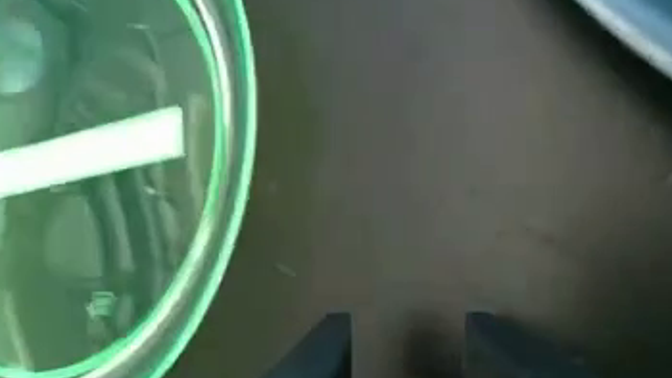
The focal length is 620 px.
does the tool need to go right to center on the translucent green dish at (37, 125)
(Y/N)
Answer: N
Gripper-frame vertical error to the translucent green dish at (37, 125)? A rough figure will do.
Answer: up: 0.03 m
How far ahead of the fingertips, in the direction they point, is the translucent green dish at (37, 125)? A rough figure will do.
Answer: 0.05 m
